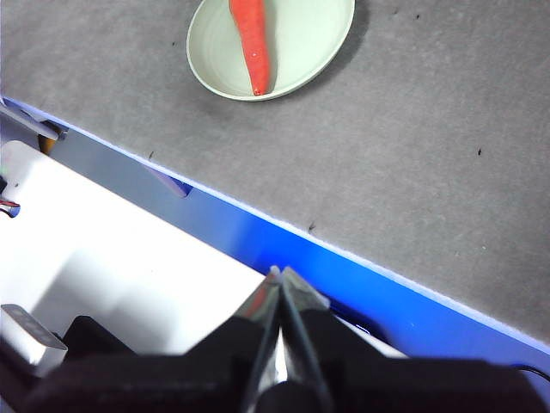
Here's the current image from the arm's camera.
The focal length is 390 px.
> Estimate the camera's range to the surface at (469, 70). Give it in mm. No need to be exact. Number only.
364
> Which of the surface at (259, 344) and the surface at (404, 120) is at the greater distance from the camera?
surface at (404, 120)
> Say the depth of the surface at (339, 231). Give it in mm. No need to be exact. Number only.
355
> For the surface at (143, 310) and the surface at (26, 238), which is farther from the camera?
surface at (26, 238)
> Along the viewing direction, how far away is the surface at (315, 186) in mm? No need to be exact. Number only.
377
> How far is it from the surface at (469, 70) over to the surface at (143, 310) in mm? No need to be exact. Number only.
389
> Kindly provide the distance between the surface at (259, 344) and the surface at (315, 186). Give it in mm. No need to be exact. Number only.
298
